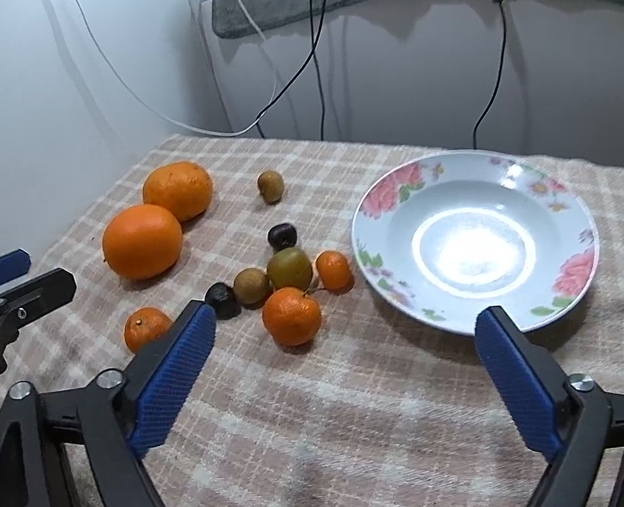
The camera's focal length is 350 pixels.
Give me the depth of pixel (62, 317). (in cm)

The camera is 27.8 cm from pixel (62, 317).

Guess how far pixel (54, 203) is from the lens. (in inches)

14.9 in from the camera.

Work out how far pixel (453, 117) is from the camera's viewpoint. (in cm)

About 46.3 cm.

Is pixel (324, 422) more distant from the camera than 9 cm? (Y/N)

Y

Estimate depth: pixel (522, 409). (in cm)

The depth is 7.1 cm.

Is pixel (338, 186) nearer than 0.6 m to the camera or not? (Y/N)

Y

